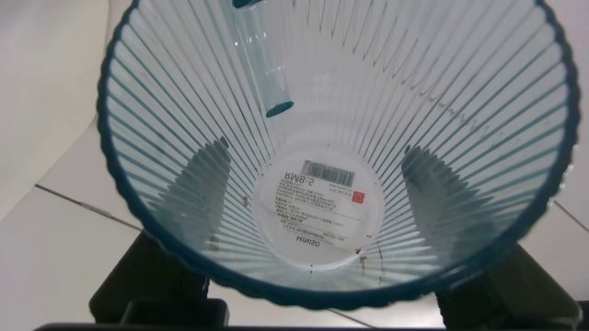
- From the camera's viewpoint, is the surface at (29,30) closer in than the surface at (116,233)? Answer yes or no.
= Yes
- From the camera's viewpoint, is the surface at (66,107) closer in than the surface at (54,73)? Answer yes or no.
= No
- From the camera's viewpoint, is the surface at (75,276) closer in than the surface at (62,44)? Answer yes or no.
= No
